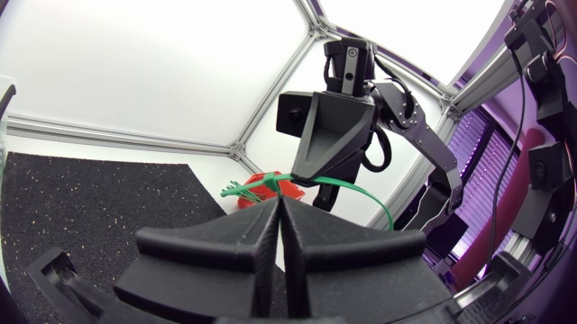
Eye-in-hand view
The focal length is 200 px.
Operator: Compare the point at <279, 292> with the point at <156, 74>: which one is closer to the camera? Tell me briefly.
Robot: Pretty sure it's the point at <279, 292>.
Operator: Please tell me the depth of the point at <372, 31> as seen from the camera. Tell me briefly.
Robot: Close to 644 mm.
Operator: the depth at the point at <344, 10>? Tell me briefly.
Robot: I'd say 631 mm.
